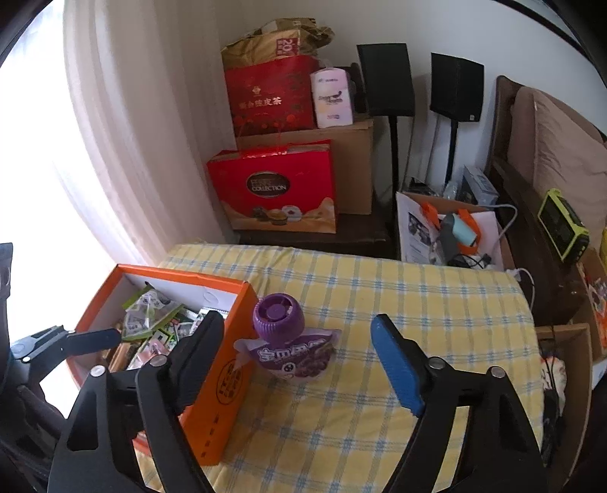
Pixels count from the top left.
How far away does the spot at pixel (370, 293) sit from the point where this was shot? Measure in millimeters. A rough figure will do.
About 270 millimeters

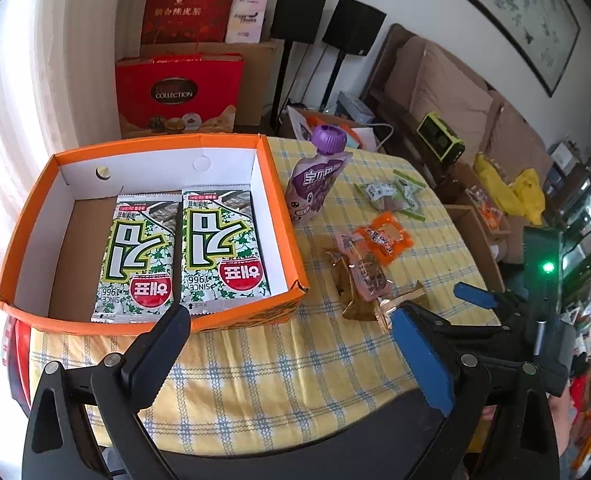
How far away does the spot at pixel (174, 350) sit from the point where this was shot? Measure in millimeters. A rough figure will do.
About 82 millimeters

